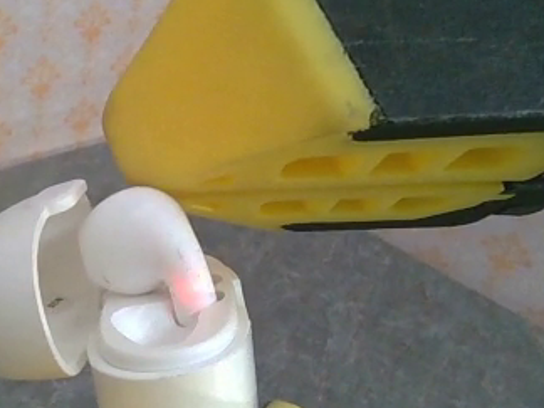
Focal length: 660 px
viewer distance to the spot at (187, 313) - 8.0 centimeters
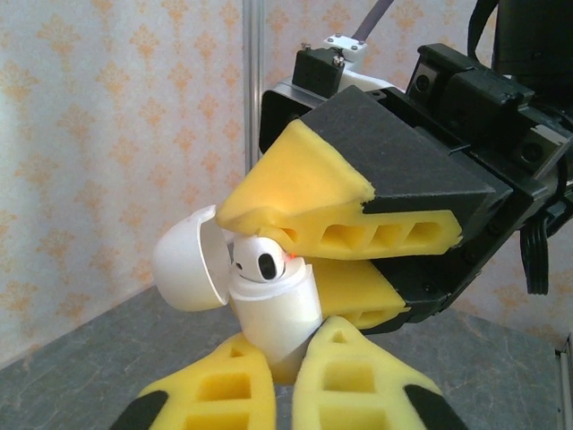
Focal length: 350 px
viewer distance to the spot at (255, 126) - 87.0 centimeters
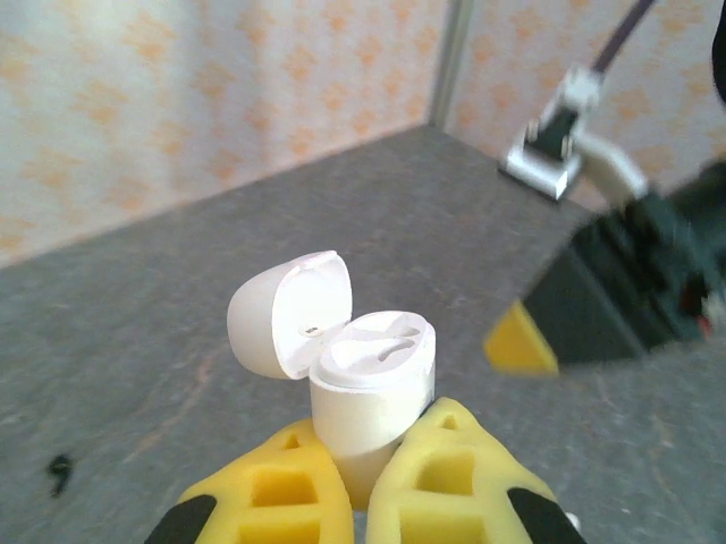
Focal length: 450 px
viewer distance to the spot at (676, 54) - 61.7 centimeters
